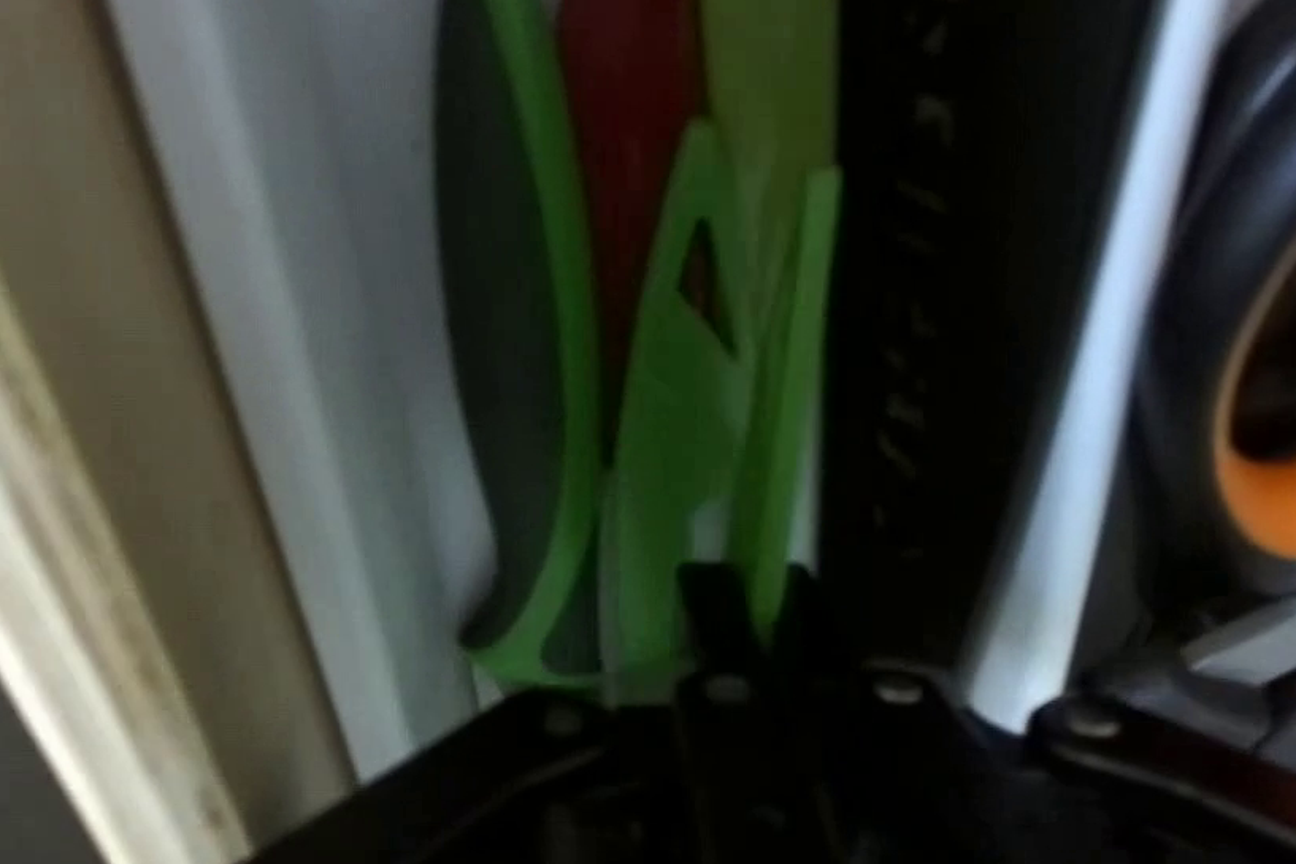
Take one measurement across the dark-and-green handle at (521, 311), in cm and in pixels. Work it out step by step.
Actual span ≈ 2.1 cm
Opposite edges: (446, 316), (595, 307)
Span in the image = √((595 − 446)² + (316 − 307)²) = 149 px
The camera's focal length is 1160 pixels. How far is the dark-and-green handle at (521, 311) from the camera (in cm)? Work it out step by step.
Distance from the camera = focal length × actual span / span in the image = 1160 × 2.1 / 149 = 16.3 cm
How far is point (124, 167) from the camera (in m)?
0.102
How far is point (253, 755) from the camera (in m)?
0.110
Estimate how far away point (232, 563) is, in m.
0.115
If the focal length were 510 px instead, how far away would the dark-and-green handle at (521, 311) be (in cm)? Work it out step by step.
Distance from the camera = focal length × actual span / span in the image = 510 × 2.1 / 149 = 7.2 cm
